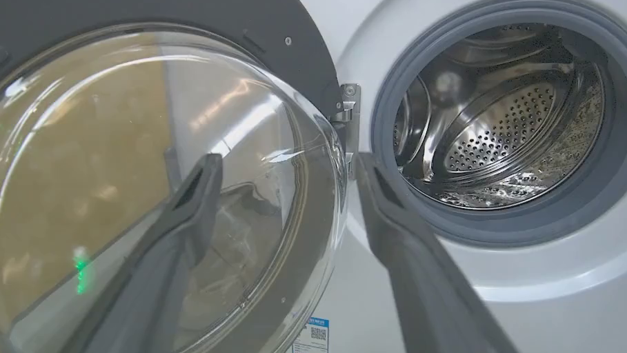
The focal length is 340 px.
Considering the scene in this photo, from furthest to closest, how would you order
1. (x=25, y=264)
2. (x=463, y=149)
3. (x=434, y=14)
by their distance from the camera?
(x=463, y=149) → (x=434, y=14) → (x=25, y=264)

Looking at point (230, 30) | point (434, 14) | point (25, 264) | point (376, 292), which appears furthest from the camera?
point (376, 292)

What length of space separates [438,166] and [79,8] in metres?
0.81

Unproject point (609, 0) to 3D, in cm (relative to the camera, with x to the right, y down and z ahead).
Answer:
(32.4, -19.1, 35.3)

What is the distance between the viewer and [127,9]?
0.20 meters

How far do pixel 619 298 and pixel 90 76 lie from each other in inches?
26.48

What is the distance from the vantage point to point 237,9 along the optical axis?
0.26 m

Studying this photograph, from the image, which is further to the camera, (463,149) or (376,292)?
(463,149)

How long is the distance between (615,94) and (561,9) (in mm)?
134

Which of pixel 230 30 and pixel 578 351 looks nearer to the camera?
pixel 230 30

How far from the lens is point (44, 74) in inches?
7.09

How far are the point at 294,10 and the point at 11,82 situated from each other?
0.22m

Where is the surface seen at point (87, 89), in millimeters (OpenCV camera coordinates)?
(-136, -52, 189)

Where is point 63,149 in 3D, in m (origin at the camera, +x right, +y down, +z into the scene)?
(-0.149, -0.016, 0.190)

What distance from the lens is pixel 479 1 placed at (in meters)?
0.38

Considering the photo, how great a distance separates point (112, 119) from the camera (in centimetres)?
20.0

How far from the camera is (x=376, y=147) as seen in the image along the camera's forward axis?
1.535 feet

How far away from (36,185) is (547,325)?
2.121ft

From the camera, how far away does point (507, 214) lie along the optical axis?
0.52 metres

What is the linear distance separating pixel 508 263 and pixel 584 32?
322mm

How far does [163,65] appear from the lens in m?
0.20

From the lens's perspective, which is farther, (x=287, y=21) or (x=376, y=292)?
(x=376, y=292)

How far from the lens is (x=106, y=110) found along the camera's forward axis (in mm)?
197
